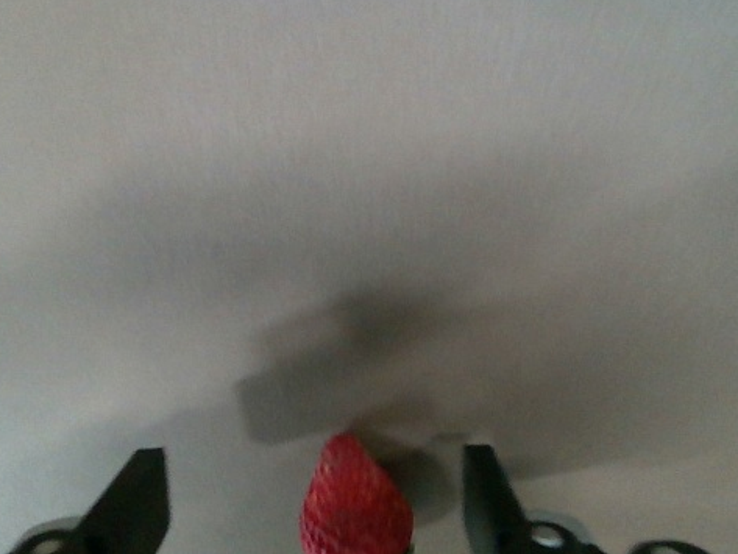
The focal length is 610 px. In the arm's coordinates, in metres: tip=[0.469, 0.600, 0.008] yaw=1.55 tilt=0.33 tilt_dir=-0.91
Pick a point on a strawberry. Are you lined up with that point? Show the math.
Strawberry: at (356, 514)
Spot straight below the gripper: (315, 464)
Offset right in the picture ~ 0.017 m
Offset up in the picture ~ 0.005 m (measured parallel to the ground, though from here the point appears below the landing spot)
Picture right, in the arm's axes = (cos(yaw), sin(yaw)) = (cos(1.55), sin(1.55)) = (0.021, 1.000)
Picture up, in the arm's axes = (-sin(yaw), cos(yaw)) = (-1.000, 0.021)
Move = offset right * picture right + offset up * picture up = 0.017 * (0.021, 1.000) + 0.005 * (-1.000, 0.021) = (-0.005, 0.017) m
Target = tip + move = (0.469, 0.600) + (-0.005, 0.017) = (0.464, 0.617) m
Distance to move = sqrt((-0.005)**2 + 0.017**2) = 0.018 m
Lined up (within 0.02 m)? 0.018 < 0.02, so yes
